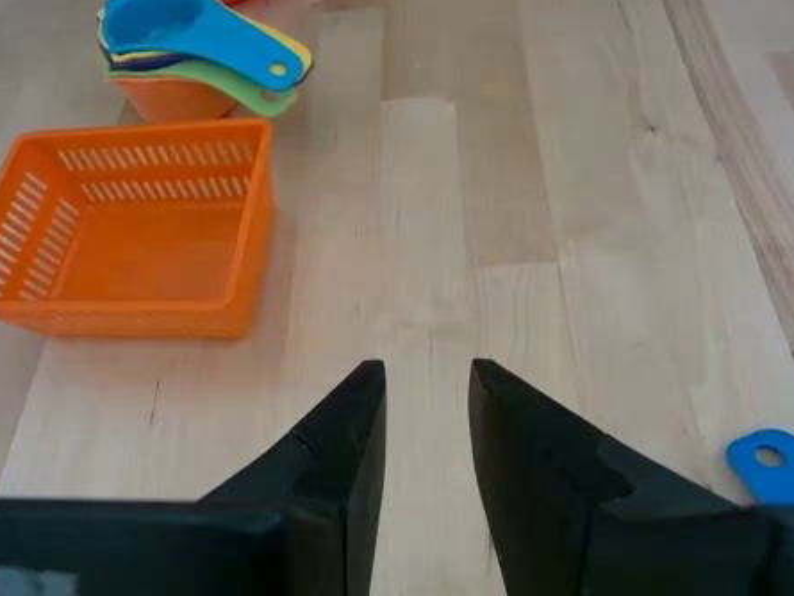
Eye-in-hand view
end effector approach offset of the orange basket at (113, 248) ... 0.23 m
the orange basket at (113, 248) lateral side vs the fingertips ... Left
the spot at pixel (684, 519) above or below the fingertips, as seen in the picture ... Below
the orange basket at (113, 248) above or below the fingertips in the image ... Above
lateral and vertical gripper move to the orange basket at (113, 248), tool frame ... 0.17 m left; 0.04 m down
